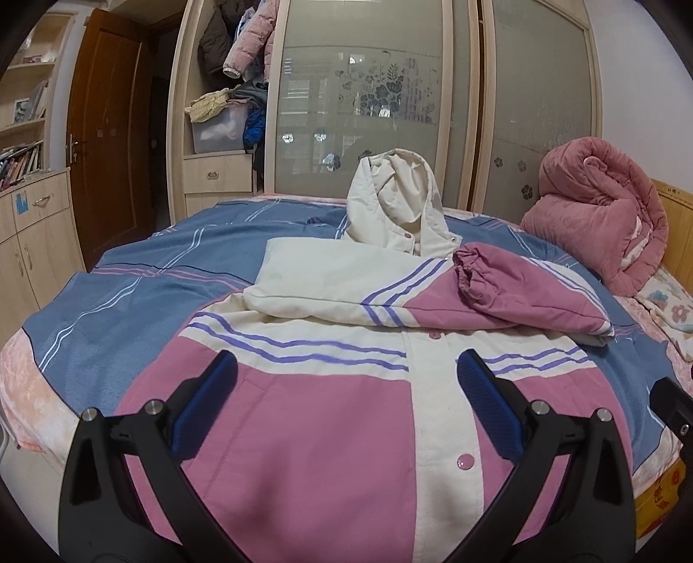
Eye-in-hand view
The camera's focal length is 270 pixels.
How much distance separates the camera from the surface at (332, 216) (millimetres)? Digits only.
720

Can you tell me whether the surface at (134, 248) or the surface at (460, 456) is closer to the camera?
surface at (460, 456)

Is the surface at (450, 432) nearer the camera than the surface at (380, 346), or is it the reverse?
surface at (450, 432)

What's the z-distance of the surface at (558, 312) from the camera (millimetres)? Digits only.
272

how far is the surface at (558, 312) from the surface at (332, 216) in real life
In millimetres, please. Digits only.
593

